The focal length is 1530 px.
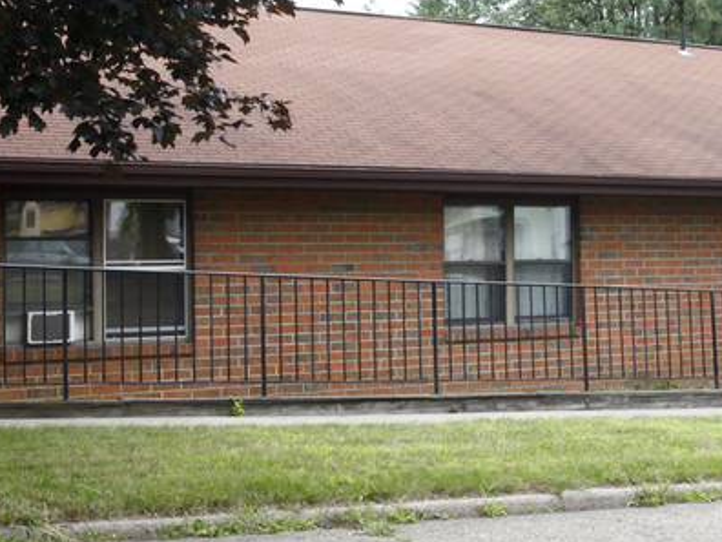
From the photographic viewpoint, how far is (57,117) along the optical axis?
1526cm

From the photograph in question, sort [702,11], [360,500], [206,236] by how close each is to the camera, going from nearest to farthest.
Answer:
[360,500] → [206,236] → [702,11]

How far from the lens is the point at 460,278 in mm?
16668

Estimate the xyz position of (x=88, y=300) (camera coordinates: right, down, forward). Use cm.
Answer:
(-257, 27, 1480)

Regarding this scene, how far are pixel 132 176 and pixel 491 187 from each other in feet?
12.5

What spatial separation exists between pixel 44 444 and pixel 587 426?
422 cm

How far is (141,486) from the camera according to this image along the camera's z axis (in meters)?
8.67

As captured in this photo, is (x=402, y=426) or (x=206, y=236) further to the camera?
(x=206, y=236)

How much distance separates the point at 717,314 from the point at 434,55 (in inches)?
235

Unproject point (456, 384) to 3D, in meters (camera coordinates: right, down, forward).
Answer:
(0.99, 1.16, 15.75)

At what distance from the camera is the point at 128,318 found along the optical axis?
15008 mm

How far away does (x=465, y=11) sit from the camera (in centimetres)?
4585

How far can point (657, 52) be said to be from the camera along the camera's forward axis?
24.3 metres

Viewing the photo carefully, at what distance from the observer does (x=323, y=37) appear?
20718 millimetres

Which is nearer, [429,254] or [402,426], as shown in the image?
[402,426]

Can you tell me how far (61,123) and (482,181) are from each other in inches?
168

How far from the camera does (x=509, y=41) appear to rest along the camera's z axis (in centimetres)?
2314

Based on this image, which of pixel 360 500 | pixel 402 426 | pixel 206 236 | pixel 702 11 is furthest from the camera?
pixel 702 11

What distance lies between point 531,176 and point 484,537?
27.2 feet

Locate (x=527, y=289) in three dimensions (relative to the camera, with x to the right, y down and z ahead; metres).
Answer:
(1.88, 0.20, 17.10)

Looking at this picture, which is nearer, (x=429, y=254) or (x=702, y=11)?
(x=429, y=254)

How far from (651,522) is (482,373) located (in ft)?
25.1

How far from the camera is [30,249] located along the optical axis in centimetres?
1471
